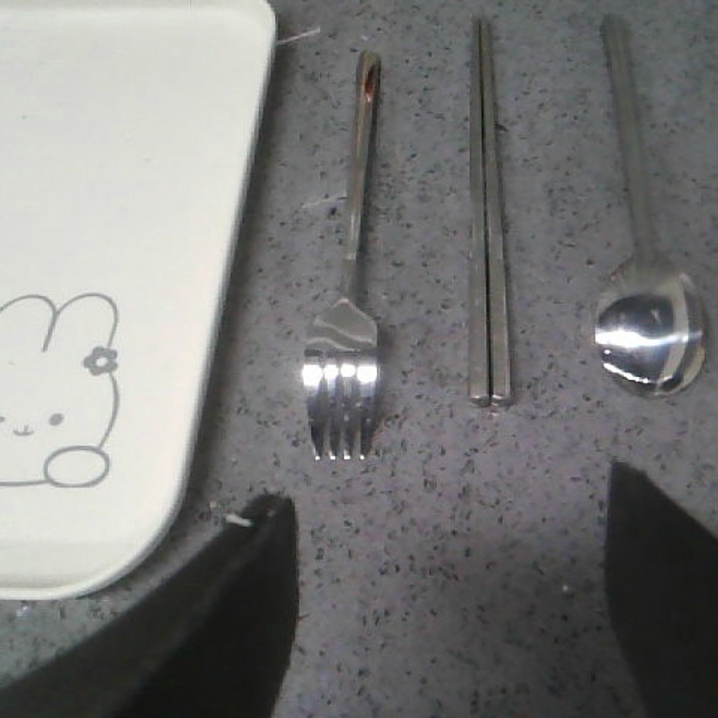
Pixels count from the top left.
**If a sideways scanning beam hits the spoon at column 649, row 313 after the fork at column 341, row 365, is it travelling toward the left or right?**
Right

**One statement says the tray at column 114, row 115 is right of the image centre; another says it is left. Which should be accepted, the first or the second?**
The second

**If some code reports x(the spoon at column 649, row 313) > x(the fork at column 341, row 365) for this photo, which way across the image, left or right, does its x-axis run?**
Right

